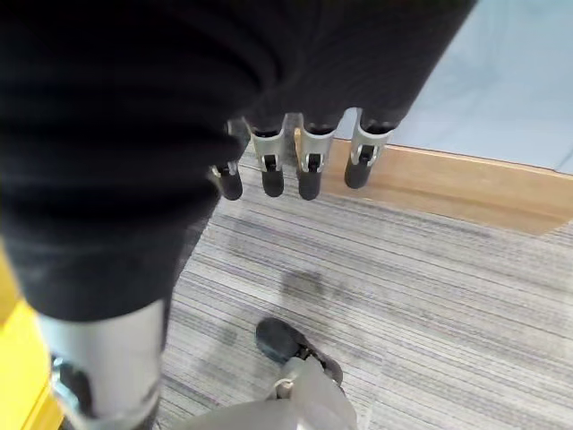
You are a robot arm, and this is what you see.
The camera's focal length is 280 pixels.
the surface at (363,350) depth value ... 524mm.
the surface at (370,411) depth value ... 488mm.
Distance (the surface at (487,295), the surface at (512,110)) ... 332mm.
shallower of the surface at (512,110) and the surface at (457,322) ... The surface at (512,110).
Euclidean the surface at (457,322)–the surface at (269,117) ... 578mm.
